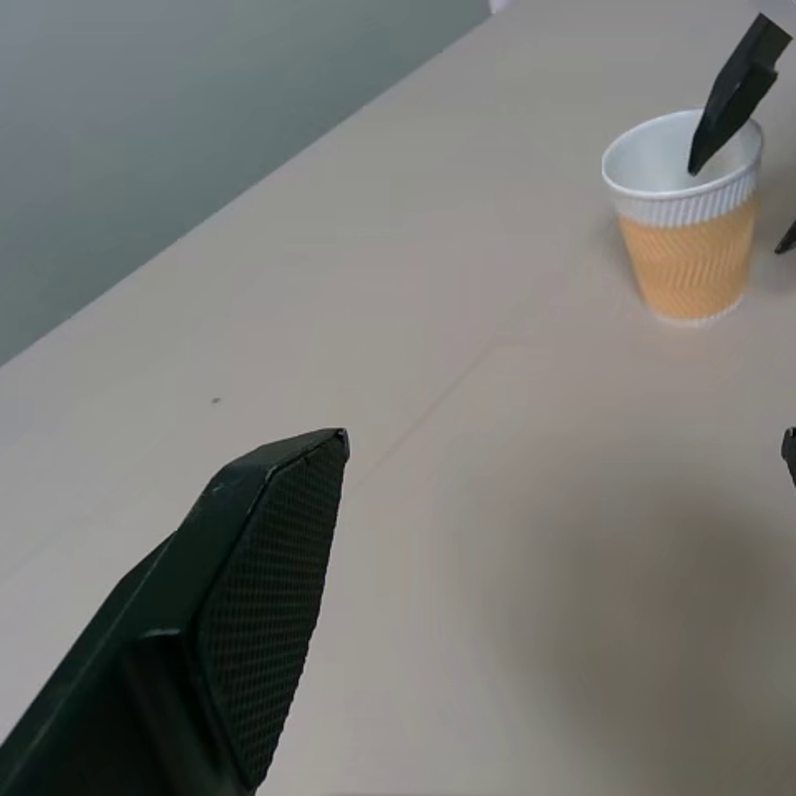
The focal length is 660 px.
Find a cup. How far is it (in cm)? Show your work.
Location: (685, 224)
Edge pixels: (665, 318), (686, 112)
Size in pixels = sqrt((686 - 665)^2 + (318 - 112)^2) = 207 px
True size ≈ 10.0 cm
Depth = focal length * true size / size in pixels = 660 * 10.0 / 207 = 31.9 cm
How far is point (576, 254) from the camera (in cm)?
40.0
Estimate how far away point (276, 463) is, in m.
0.08
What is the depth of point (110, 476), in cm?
39.6
